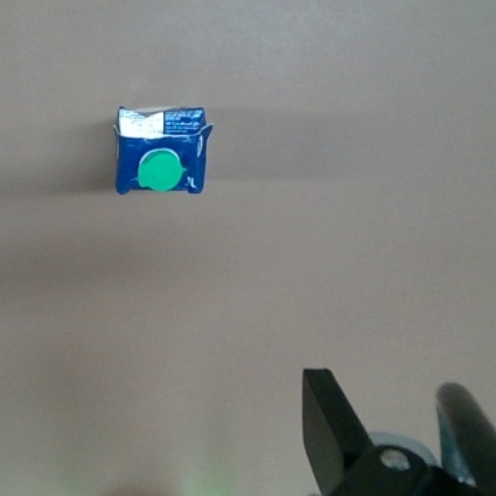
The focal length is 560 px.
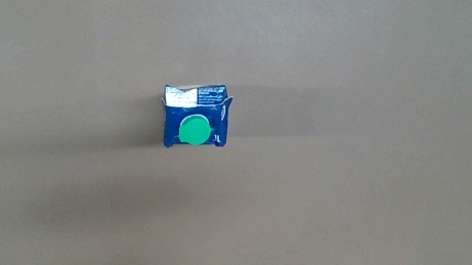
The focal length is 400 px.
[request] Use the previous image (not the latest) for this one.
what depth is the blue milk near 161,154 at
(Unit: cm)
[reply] I'd estimate 41.9cm.
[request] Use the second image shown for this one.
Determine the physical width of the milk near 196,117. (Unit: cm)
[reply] It measures about 6.9cm.
